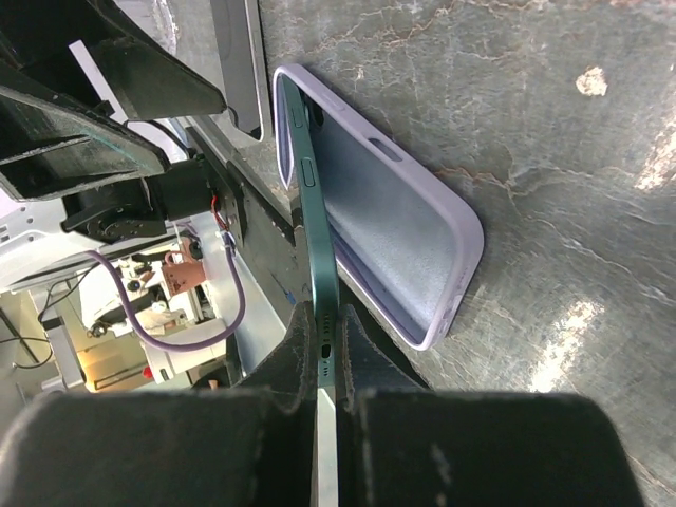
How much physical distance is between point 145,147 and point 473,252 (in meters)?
0.155

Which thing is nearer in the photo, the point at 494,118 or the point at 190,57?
the point at 494,118

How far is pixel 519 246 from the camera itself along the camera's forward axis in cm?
12.6

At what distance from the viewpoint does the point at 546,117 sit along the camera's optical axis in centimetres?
10.5

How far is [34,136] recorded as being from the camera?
0.196 meters

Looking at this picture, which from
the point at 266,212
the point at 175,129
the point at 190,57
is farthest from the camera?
the point at 175,129

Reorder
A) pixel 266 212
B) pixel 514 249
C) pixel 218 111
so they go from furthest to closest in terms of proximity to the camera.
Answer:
1. pixel 266 212
2. pixel 218 111
3. pixel 514 249

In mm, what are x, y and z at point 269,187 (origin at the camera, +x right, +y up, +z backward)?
(-52, 53, -328)

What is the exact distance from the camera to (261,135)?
0.271 metres

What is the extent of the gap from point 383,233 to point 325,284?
8.3 centimetres

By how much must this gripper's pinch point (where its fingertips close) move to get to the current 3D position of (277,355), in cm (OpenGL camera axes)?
(-1.2, -0.3, 5.3)

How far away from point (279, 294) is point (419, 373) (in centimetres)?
20.4

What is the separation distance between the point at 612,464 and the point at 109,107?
12.02 inches

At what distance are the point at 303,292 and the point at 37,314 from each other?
672 mm

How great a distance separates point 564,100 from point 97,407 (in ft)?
0.368

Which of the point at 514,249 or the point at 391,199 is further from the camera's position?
the point at 391,199

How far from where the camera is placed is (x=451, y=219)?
137mm

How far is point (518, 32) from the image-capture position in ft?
0.343

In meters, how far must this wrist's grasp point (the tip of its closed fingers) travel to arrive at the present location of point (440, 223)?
0.053

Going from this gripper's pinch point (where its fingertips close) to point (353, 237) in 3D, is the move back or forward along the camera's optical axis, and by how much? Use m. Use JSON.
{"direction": "forward", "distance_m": 0.072}

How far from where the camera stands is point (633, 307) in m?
0.101

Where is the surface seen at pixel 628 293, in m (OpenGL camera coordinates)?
(0.072, -0.009, -0.101)

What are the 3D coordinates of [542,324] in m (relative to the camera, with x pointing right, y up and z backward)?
(0.064, -0.022, -0.128)

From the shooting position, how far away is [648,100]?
85 millimetres

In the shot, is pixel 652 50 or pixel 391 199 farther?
pixel 391 199

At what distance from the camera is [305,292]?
32.4cm

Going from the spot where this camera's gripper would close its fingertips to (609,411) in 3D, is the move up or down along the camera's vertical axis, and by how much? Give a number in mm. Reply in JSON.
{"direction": "down", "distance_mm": 24}
